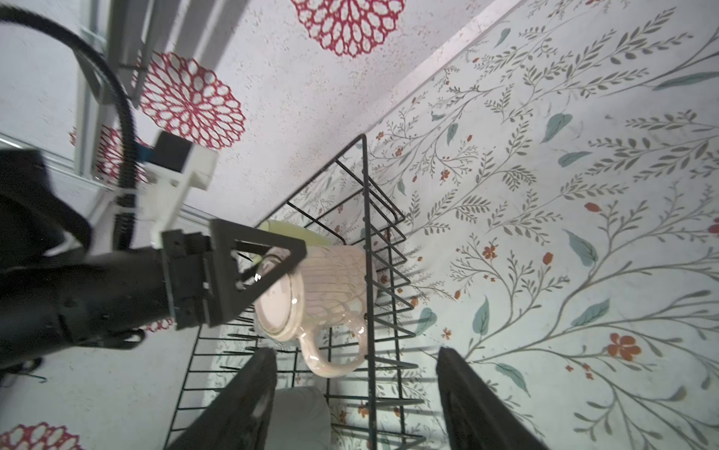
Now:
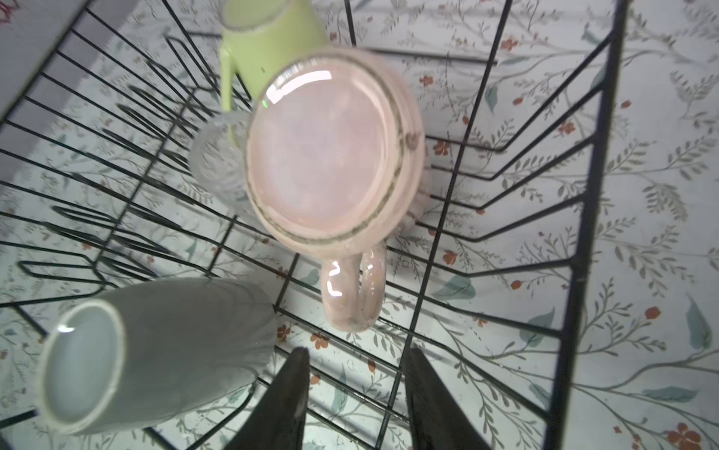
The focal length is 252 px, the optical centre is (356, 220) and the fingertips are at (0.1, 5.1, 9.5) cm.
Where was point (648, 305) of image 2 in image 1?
[542, 254]
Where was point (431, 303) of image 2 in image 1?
[414, 341]
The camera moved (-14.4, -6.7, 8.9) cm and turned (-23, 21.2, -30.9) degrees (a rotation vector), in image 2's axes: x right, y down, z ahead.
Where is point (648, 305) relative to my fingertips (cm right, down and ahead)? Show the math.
In image 1: (542, 254)
Lens distortion: small
With the camera's turn undone = (542, 254) rotated by (23, -21.2, 30.9) degrees = (414, 211)
Shift in x = 414 - 648 = -234 px
Pixels from centre = 414 - 356 = 58 px
Depth = (focal length * move right - pixels from centre * move ahead) / shift = (252 * (-14.4) - 58 * 8.9) / (-234) = (-3628.8 - 516.2) / (-234) = -4145 / (-234) = 17.7 cm
Right of the camera ~ 20.6 cm
Down from the camera ~ 5.6 cm
Offset = (right, down, depth) - fingertips = (20.6, 5.6, 17.7) - (0.1, 5.1, 9.5) = (20.5, 0.5, 8.2) cm
Would closing now pinch that exact spot? no
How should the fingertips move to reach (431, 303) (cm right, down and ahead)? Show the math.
In image 1: (414, 341)
Lens distortion: small
With the camera's turn undone = (414, 341) rotated by (23, -21.2, 30.9) degrees = (283, 223)
Shift in x = 283 - 431 = -148 px
Pixels from centre = 283 - 356 = -73 px
Depth = (focal length * move right - pixels from centre * move ahead) / shift = (252 * (-14.4) - (-73) * 8.9) / (-148) = (-3628.8 - (-649.7)) / (-148) = -2979.1 / (-148) = 20.1 cm
Right of the camera ~ 6.0 cm
Down from the camera ~ 6.2 cm
Offset = (right, down, depth) - fingertips = (6.0, 6.2, 20.1) - (0.1, 5.1, 9.5) = (5.9, 1.1, 10.6) cm
Would closing now pinch that exact spot? no
